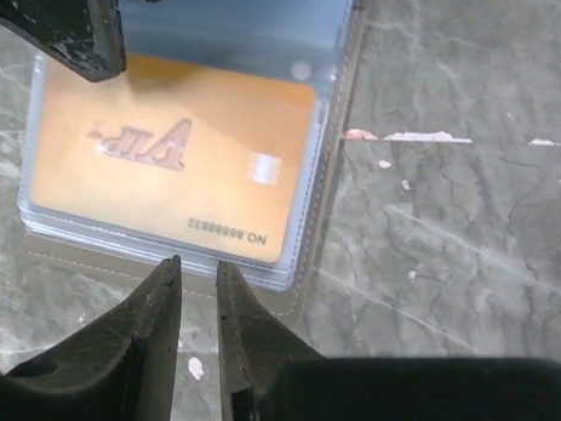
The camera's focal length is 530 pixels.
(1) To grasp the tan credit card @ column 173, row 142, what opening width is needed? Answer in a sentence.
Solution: I'd put it at 5.4cm.
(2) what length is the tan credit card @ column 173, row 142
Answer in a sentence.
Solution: It's 8.5cm long.
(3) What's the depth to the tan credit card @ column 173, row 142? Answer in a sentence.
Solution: Its depth is about 16.3cm.
